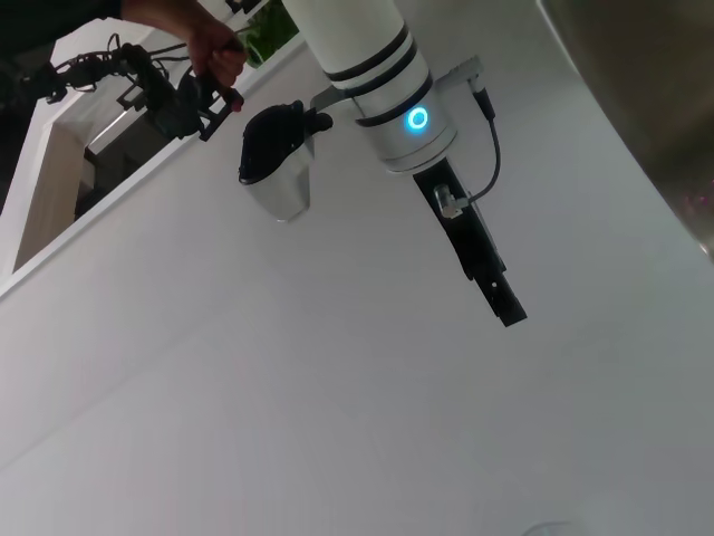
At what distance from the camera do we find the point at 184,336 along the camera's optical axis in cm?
88.2

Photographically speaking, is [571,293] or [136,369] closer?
[571,293]

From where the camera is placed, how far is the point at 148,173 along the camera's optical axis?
1149mm

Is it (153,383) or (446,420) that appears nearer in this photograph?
(446,420)

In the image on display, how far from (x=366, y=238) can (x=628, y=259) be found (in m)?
0.29

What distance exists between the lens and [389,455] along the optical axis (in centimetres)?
62.4

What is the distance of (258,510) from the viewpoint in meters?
0.68

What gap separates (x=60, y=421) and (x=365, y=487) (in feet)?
1.75

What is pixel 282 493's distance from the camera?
67.4 centimetres

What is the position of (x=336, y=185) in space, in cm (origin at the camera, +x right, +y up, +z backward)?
(-1.6, 10.6, -84.6)

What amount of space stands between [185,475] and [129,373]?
0.680 feet

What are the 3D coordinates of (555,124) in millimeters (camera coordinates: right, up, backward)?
(208, 148, -693)

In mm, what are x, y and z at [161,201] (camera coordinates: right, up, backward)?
(-298, 110, -1079)

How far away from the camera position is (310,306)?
772mm

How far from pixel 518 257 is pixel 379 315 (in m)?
0.15

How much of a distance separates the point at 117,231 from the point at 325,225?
0.46 metres

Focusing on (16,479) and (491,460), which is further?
(16,479)

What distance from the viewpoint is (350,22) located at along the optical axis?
1.310 ft

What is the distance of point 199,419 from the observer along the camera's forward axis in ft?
2.60

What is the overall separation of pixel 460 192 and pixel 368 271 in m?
0.29

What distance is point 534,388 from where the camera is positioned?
573mm
